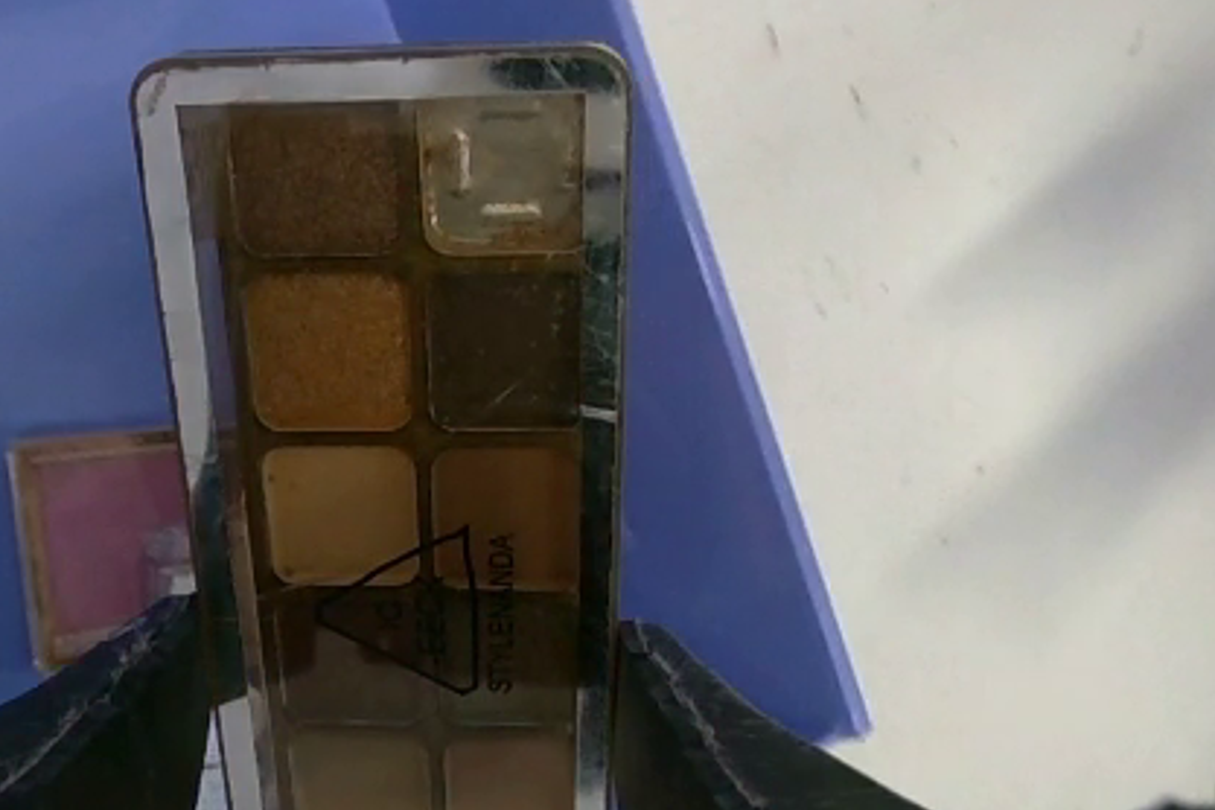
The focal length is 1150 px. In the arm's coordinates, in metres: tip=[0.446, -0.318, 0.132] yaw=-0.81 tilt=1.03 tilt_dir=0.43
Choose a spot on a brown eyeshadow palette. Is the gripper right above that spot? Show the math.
Brown eyeshadow palette: pixel (388, 225)
Where the gripper would land: (410, 639)
Gap right in the picture ≈ -0.015 m
Gap up in the picture ≈ 0.045 m
Picture right, in the arm's axes = (cos(yaw), sin(yaw)) = (cos(-0.81), sin(-0.81)) = (0.689, -0.724)
Picture up, in the arm's axes = (-sin(yaw), cos(yaw)) = (0.724, 0.689)
Move = gap right * picture right + gap up * picture up = -0.015 * (0.689, -0.724) + 0.045 * (0.724, 0.689) = (0.022, 0.042) m
Target = tip + move = (0.446, -0.318) + (0.022, 0.042) = (0.468, -0.276) m
Length of the move = sqrt(0.022^2 + 0.042^2) = 0.047 m
Lined up (within 0.02 m)? 0.047 >= 0.02, so no
